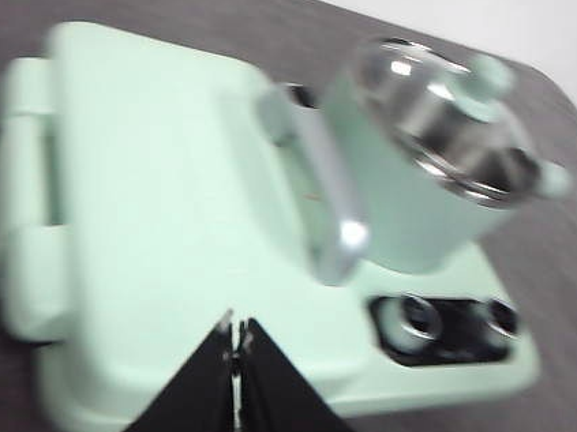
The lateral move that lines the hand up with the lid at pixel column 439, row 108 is 13.7 centimeters to the right.
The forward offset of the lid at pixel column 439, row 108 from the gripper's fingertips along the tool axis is 30.9 centimeters.
